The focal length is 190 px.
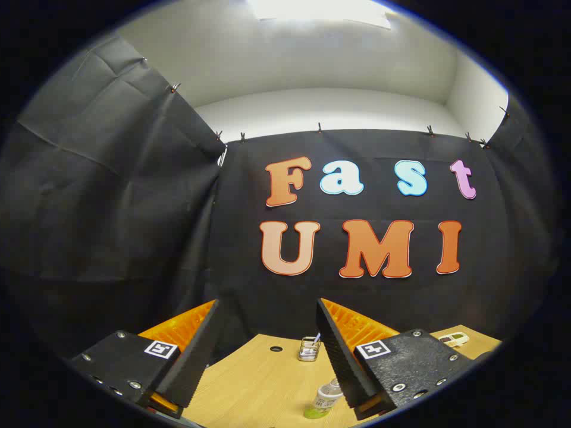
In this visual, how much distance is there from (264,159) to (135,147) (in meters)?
0.80

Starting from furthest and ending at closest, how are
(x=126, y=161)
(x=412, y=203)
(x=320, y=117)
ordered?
1. (x=320, y=117)
2. (x=412, y=203)
3. (x=126, y=161)

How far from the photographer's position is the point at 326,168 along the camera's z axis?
1048mm

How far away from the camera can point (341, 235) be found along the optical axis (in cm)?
87.6

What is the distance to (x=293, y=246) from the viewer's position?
0.92 metres

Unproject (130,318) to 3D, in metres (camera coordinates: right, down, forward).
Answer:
(-0.580, 0.450, 0.451)

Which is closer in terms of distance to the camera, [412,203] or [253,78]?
[412,203]

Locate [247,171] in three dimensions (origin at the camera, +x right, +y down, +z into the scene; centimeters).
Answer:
(-23.7, -31.3, 119.9)

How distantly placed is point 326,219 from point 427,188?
609 millimetres

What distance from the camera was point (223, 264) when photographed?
3.244 ft

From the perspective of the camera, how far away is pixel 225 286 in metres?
0.94

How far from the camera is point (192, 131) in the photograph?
944mm

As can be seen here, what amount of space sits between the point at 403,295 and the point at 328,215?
0.58 metres

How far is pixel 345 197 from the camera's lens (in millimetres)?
947

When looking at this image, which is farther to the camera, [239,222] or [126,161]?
[239,222]

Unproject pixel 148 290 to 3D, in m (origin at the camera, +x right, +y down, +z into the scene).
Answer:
(-0.552, 0.354, 0.591)

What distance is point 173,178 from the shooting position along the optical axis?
0.82 meters

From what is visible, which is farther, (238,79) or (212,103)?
(212,103)

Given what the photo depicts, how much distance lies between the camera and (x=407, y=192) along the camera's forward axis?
86.2 cm

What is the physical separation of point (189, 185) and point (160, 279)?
0.56 meters

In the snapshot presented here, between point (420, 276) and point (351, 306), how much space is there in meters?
0.36

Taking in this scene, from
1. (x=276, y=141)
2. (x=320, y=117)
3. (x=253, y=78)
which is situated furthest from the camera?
(x=253, y=78)

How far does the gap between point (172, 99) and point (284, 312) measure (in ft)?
4.50
